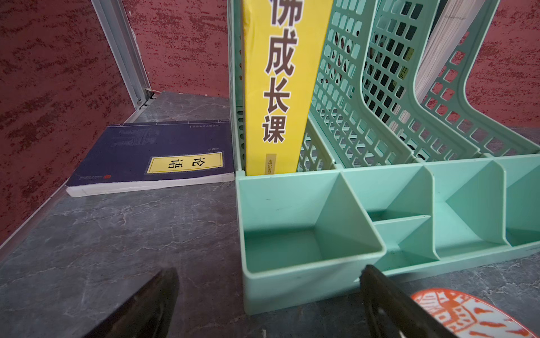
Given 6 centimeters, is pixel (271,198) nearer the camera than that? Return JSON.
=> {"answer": false}
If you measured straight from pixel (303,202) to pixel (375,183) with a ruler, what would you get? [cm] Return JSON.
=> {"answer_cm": 6.6}
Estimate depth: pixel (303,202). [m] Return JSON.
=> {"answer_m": 0.166}
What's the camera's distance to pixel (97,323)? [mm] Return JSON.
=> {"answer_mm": 145}
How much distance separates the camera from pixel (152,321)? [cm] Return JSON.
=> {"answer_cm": 7.9}
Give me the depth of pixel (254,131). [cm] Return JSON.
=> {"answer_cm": 11.9}
